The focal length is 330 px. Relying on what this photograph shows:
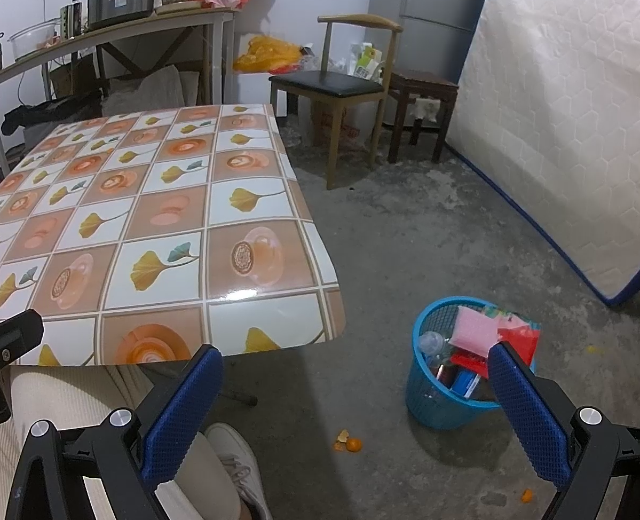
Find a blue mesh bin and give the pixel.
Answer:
(447,399)

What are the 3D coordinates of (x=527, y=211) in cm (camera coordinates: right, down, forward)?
(92.3, -21.9, 125.1)

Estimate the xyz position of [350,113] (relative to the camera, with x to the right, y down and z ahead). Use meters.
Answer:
(0.140, -0.720, 1.497)

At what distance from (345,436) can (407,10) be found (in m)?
1.981

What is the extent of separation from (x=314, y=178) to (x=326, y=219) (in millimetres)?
294

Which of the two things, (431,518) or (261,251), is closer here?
(261,251)

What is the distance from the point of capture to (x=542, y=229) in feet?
3.846

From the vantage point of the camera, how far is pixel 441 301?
1.994 ft

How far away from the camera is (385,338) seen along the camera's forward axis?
788mm

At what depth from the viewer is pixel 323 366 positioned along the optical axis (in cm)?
72.4

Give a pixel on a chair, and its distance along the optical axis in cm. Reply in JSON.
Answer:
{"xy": [343, 84], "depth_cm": 116.7}

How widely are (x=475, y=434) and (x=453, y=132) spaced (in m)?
1.658

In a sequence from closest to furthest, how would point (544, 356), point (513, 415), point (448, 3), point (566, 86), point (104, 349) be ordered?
point (513, 415), point (104, 349), point (544, 356), point (566, 86), point (448, 3)

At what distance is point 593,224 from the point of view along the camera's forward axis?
916 mm

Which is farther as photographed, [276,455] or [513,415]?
[276,455]

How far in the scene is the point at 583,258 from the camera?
38.37 inches

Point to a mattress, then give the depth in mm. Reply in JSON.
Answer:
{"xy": [594, 110], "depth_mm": 826}

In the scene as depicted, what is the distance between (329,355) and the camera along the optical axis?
29.42 inches

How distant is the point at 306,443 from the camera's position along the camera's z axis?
23.03 inches

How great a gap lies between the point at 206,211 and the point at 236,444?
0.433m
